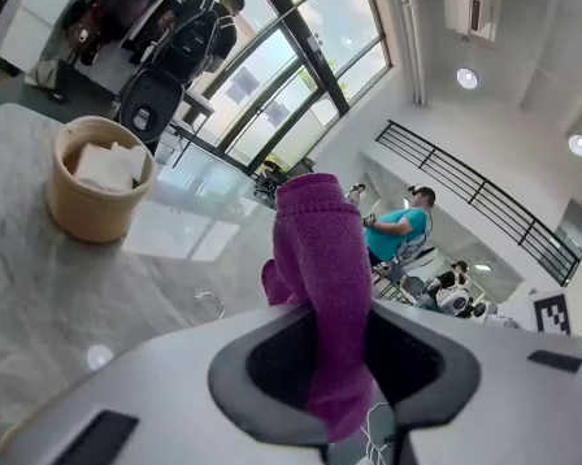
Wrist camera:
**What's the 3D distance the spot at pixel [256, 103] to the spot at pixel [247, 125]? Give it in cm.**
43.4 cm

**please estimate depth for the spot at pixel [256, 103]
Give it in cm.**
308.8 cm

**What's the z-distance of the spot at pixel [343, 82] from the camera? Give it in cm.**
355.1 cm

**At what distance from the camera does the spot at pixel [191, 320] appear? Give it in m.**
0.269 m

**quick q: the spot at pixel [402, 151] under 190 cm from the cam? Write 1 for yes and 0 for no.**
0

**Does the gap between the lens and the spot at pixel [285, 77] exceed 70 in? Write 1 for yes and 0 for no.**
1

